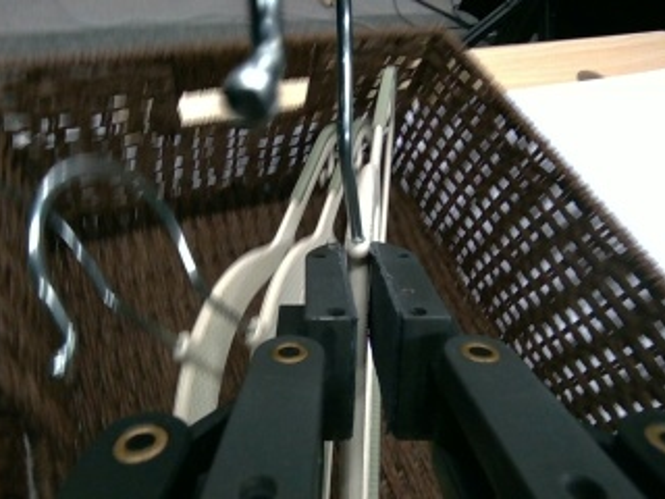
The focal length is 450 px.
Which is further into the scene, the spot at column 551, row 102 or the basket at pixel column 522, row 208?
the spot at column 551, row 102

